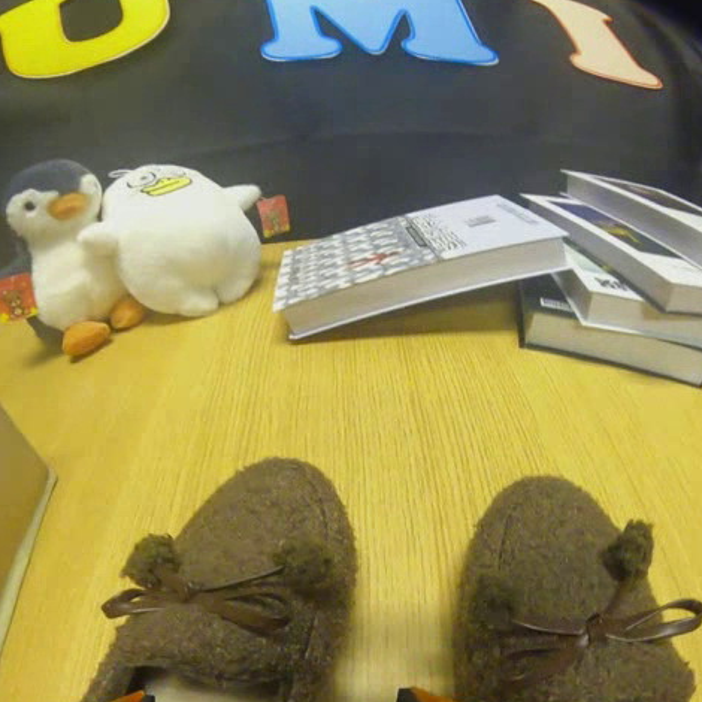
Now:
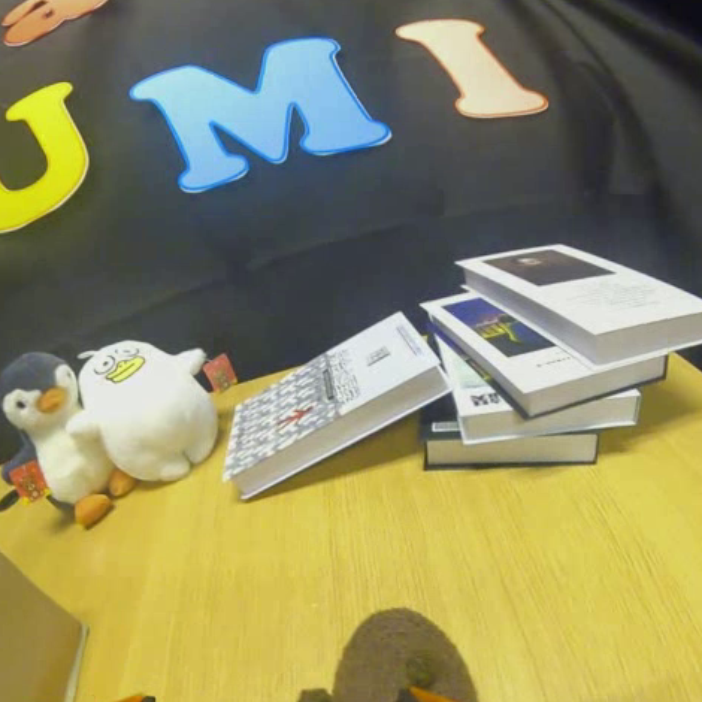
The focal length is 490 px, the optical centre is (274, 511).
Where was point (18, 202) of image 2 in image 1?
[77, 51]
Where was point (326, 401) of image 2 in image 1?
[417, 247]
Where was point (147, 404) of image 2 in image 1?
[185, 222]
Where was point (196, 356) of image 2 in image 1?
[250, 191]
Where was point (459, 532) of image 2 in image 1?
[574, 417]
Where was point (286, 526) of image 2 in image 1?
[350, 378]
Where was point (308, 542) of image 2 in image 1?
[382, 398]
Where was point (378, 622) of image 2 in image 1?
[544, 485]
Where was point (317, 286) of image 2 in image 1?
[388, 167]
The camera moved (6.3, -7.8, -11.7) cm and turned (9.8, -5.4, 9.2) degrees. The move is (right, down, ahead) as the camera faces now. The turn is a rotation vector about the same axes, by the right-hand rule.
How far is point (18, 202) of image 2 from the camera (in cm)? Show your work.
In image 1: (77, 51)
Lens distortion: too large to triangulate
Depth by eye ≈ 59.0 cm
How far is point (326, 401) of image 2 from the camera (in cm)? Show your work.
In image 1: (417, 247)
Lens distortion: too large to triangulate
Depth by eye ≈ 48.2 cm
